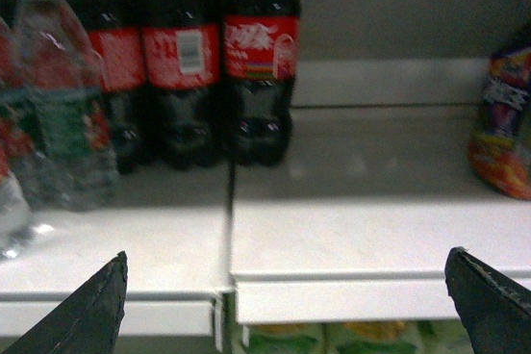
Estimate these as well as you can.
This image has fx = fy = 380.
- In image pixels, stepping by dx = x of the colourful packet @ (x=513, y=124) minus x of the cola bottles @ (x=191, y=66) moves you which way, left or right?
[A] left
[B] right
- B
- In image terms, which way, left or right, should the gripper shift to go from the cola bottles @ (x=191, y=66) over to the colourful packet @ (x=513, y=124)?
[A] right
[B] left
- A
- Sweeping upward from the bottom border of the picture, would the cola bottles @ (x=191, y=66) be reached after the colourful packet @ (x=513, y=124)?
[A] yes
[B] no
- A
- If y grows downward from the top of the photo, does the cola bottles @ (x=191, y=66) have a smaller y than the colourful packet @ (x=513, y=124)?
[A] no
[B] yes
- B
